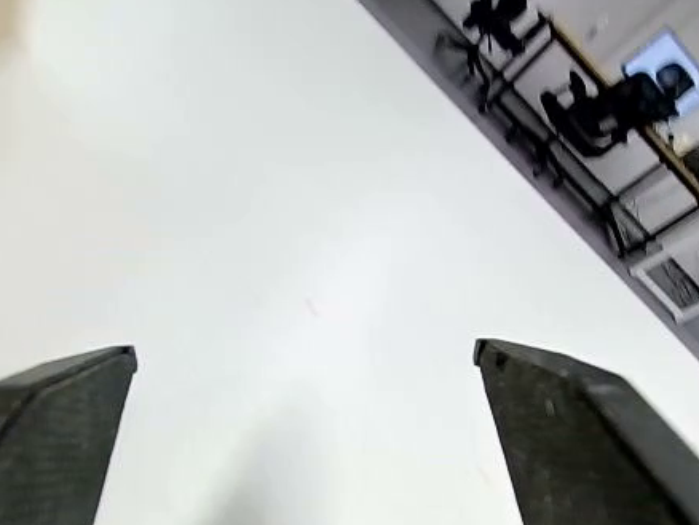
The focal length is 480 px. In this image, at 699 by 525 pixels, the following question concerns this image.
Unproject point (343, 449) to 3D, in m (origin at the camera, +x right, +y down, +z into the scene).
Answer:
(-0.002, 0.059, 0.149)

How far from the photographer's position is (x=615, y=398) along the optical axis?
0.066 m

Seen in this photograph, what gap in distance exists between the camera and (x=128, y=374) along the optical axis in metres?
0.092

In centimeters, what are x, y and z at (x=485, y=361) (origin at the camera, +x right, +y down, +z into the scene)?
(2.8, 2.0, 9.9)

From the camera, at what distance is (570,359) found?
0.255ft

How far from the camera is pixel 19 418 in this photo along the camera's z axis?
0.194ft

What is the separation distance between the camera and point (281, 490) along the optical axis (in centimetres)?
12.8

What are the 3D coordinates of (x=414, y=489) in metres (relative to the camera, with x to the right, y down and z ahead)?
(0.021, 0.075, 0.155)

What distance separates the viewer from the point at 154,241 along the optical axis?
0.152 m

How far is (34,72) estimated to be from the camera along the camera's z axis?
0.158 m

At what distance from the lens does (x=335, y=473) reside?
0.141 m

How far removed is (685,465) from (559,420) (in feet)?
0.057

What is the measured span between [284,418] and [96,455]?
6.8 cm

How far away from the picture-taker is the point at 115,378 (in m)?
0.088
